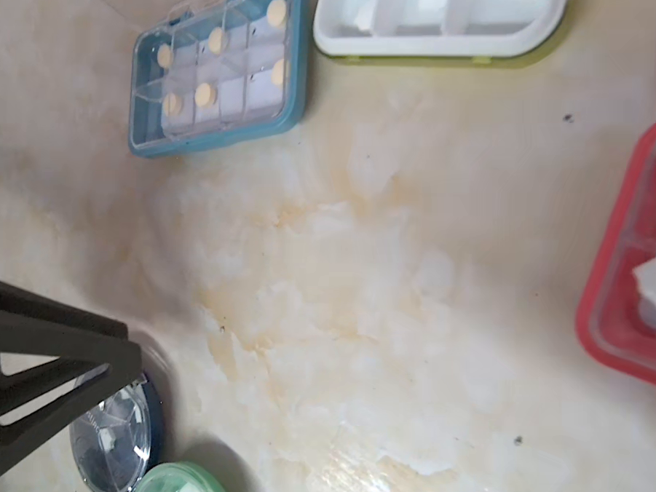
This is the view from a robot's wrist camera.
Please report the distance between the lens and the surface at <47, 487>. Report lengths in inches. Along the camera's viewing axis, the surface at <47, 487> is 12.4in out.
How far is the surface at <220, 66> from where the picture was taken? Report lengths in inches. Measured from the camera, the surface at <220, 66> is 10.1in away.
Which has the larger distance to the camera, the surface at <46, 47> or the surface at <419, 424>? Between the surface at <419, 424> and the surface at <46, 47>, the one that lies farther from the camera is the surface at <46, 47>.
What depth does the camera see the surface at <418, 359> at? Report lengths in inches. In camera coordinates, the surface at <418, 359> has a depth of 7.4in.
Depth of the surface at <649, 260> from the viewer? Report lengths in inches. Seen from the camera, the surface at <649, 260> lies at a depth of 6.1in.
